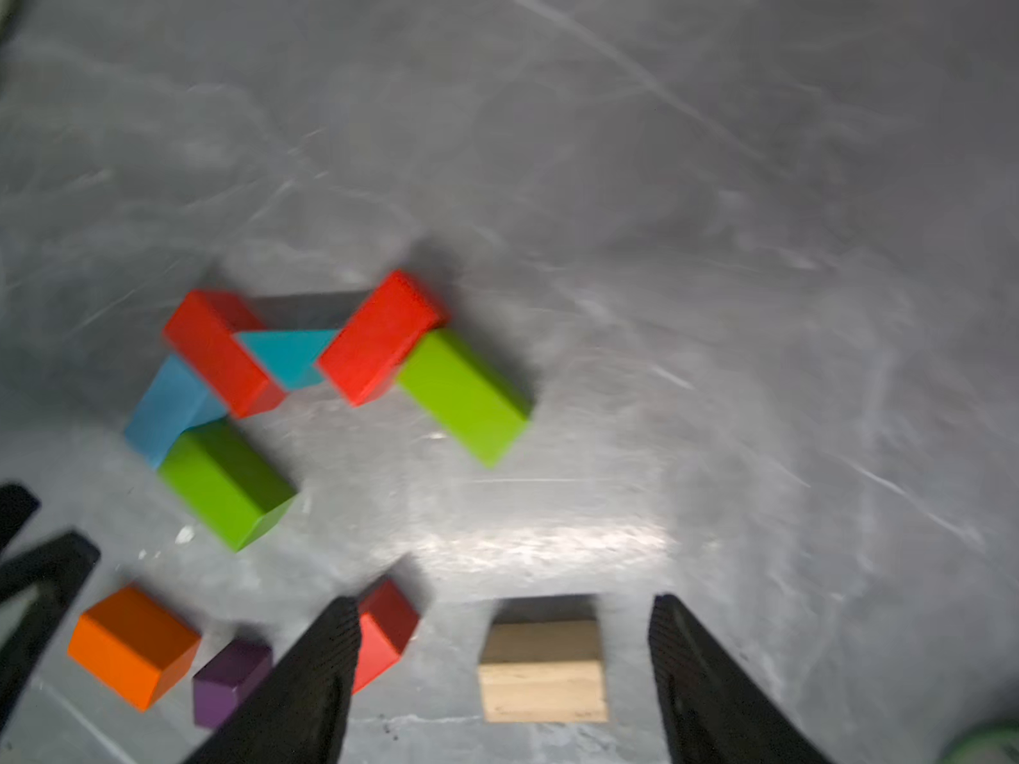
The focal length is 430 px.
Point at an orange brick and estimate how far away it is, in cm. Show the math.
Pixel: (132, 645)
Edges: (88, 610), (179, 680)
Size in pixels = √((179 − 88)² + (680 − 610)²) = 115 px
True size ≈ 6.7 cm
Distance from the camera = focal length × true size ÷ size in pixels = 430 × 6.7 ÷ 115 = 25.1 cm
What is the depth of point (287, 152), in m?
0.235
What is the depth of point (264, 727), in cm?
7.2
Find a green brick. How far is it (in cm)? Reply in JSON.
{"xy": [218, 473], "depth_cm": 23.2}
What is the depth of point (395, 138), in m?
0.223
